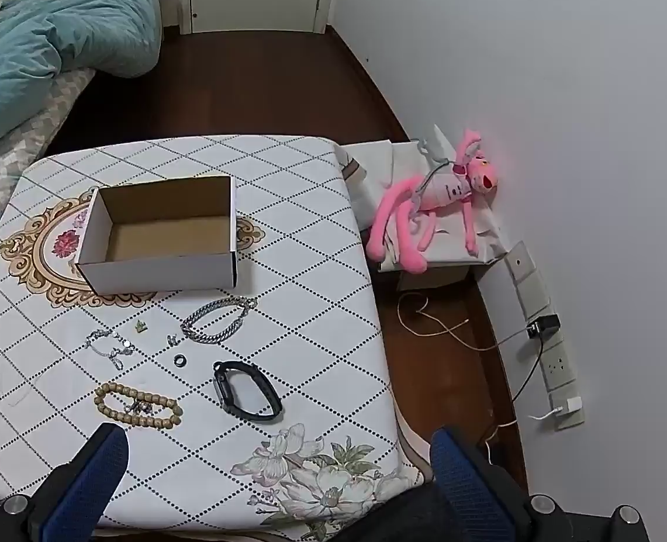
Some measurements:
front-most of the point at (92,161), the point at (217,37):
The point at (92,161)
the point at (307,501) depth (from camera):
0.30 metres
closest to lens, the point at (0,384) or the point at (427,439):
The point at (0,384)
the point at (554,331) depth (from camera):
0.68 metres
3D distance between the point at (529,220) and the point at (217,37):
2.06 metres
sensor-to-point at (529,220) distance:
0.76 metres
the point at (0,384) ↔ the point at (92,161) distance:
0.39 metres
